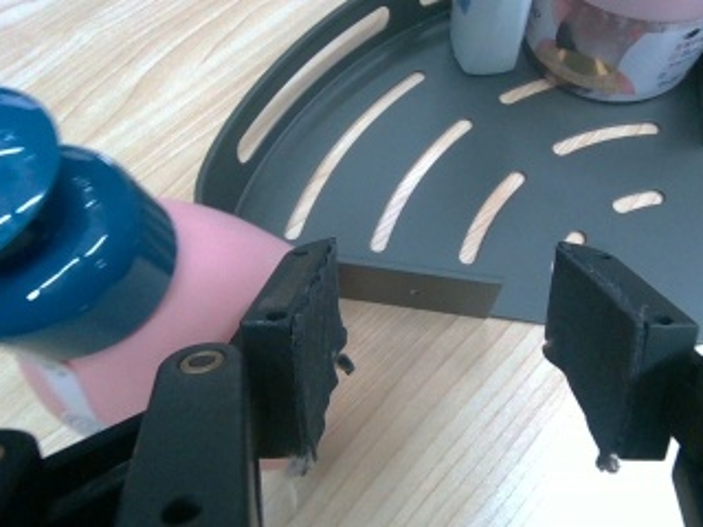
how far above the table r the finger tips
roughly 9.1 cm
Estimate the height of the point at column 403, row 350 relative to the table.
roughly 0.0 cm
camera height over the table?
roughly 19.8 cm
